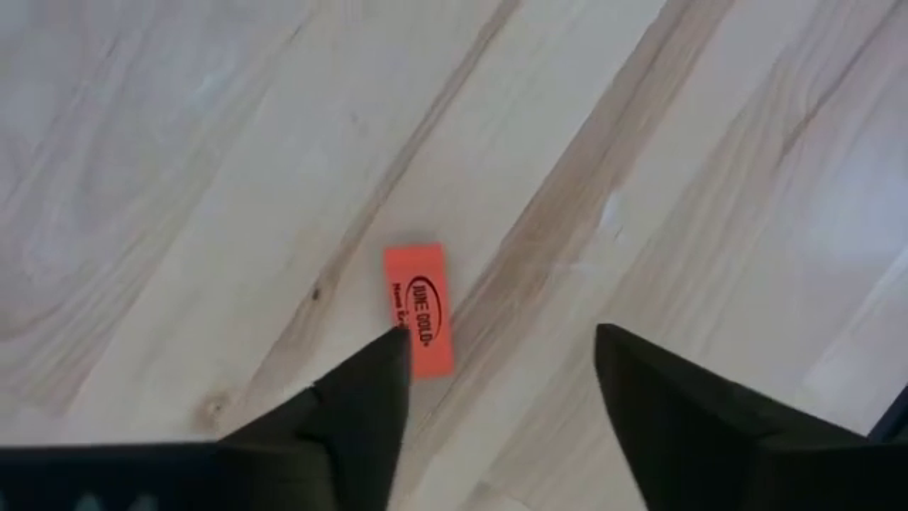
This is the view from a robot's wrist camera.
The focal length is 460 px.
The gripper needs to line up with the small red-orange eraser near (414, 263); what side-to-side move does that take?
1.0 inches to the left.
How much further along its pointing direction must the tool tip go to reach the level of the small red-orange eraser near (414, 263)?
Approximately 2.0 inches.
